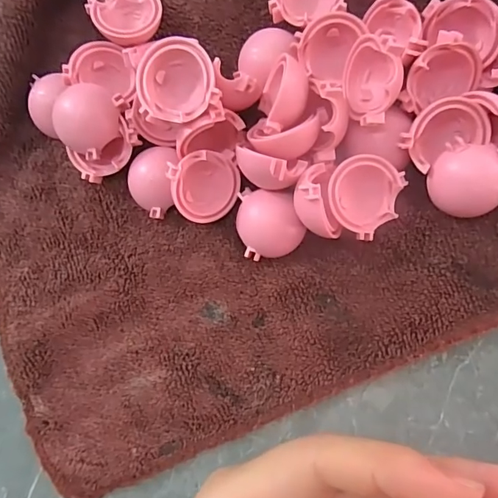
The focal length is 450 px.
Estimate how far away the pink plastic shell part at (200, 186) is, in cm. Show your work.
Endpoints: (204, 149), (204, 223)
True span ≈ 3.0 cm
Span in the image = 223 - 149 = 74 px
Distance from the camera = focal length · true span / span in the image = 450 · 3.0 / 74 = 18.2 cm
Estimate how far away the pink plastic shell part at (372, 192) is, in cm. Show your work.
Endpoints: (367, 154), (367, 241)
True span ≈ 3.4 cm
Span in the image = 241 - 154 = 87 px
Distance from the camera = focal length · true span / span in the image = 450 · 3.4 / 87 = 17.6 cm
